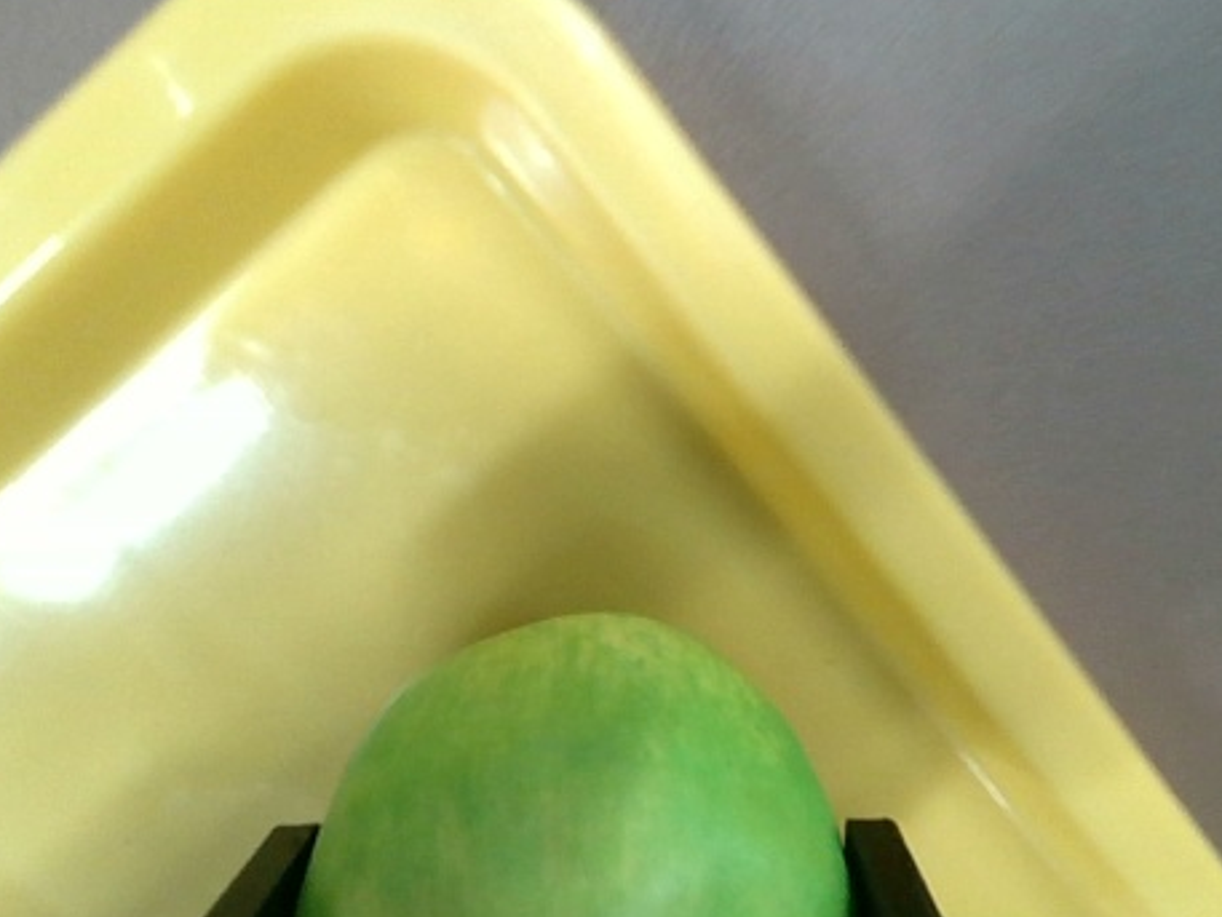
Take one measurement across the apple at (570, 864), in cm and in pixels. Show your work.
Physical span ≈ 6.9 cm
Edges: (311, 864), (843, 864)
Span in the image = 843 − 311 = 532 px
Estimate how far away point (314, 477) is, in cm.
16.8
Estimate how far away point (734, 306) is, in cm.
13.1
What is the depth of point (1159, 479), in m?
0.174
